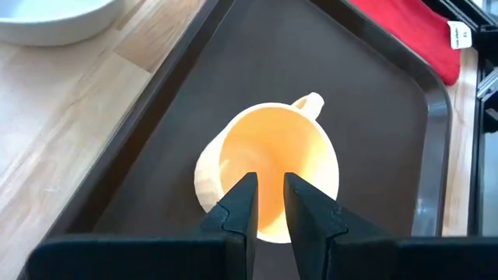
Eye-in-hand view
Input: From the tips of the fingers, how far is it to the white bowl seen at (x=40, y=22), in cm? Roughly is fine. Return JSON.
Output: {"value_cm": 17}
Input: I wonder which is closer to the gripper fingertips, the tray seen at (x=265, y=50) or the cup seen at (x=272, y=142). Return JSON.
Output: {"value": "cup"}
